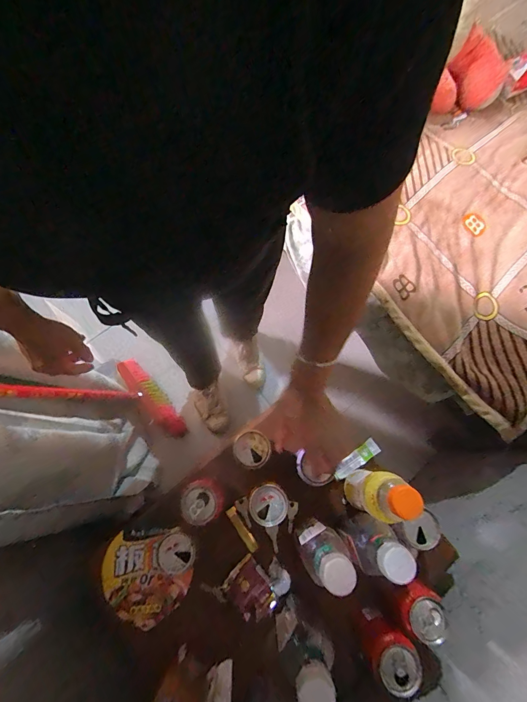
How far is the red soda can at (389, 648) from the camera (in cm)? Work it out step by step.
Edge pixels: (367, 607), (413, 697)
True size ≈ 14.7 cm
Apparent size = sqrt((413 - 367)^2 + (697 - 607)^2) = 101 px
Focal length ≈ 330 px
Depth = focal length * true size / apparent size = 330 * 14.7 / 101 = 48.0 cm
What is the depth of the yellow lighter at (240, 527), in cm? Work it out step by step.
Edge pixels: (229, 509), (255, 551)
True size ≈ 8.8 cm
Apparent size = sqrt((255 - 229)^2 + (551 - 509)^2) = 49 px
Depth = focal length * true size / apparent size = 330 * 8.8 / 49 = 59.3 cm
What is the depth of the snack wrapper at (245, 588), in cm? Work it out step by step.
Edge pixels: (233, 569), (271, 613)
True size ≈ 9.6 cm
Apparent size = sqrt((271 - 233)^2 + (613 - 569)^2) = 58 px
Depth = focal length * true size / apparent size = 330 * 9.6 / 58 = 54.6 cm
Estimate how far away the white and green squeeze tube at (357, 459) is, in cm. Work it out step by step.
Edge pixels: (334, 477), (376, 443)
True size ≈ 10.0 cm
Apparent size = sqrt((376 - 334)^2 + (477 - 443)^2) = 54 px
Depth = focal length * true size / apparent size = 330 * 10.0 / 54 = 61.1 cm
